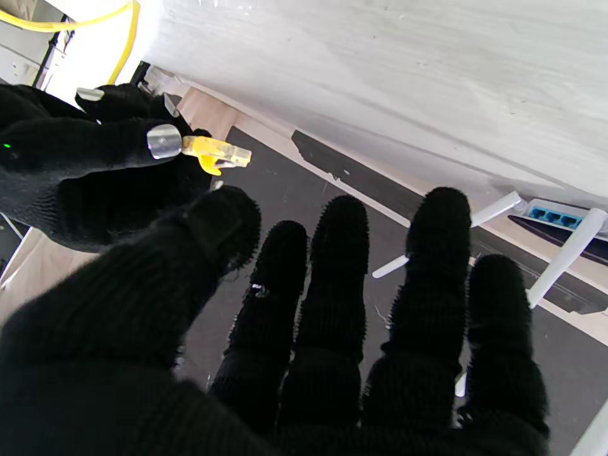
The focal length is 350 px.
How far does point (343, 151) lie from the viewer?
655mm

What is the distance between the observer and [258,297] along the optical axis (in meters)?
0.124

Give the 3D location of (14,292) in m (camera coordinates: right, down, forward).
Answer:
(-0.816, 0.181, 0.946)

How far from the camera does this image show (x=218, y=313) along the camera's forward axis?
0.739 meters

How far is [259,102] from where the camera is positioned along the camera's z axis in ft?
1.942

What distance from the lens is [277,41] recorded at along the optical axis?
1.018 feet

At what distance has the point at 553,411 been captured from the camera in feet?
1.602

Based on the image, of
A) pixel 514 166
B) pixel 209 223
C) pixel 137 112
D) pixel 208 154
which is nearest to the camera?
pixel 209 223

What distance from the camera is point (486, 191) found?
16.47 inches

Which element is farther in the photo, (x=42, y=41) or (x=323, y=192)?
(x=42, y=41)

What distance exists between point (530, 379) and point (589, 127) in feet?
0.551

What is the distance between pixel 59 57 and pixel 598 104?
2167 mm

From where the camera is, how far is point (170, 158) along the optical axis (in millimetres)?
162

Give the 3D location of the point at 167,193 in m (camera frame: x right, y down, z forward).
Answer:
(-0.082, -0.021, 0.205)

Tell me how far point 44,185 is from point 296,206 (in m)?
0.572

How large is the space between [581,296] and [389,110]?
411 mm

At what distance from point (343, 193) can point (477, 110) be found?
0.429 metres

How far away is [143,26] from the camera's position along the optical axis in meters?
0.503

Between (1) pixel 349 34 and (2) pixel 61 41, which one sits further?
(2) pixel 61 41

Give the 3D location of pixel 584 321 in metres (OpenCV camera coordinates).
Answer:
(0.397, 0.132, 0.492)

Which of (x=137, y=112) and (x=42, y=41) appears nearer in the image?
(x=137, y=112)

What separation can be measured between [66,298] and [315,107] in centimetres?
43.5

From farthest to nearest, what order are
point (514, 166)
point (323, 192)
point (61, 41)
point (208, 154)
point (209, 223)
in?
point (61, 41) > point (323, 192) > point (514, 166) > point (208, 154) > point (209, 223)
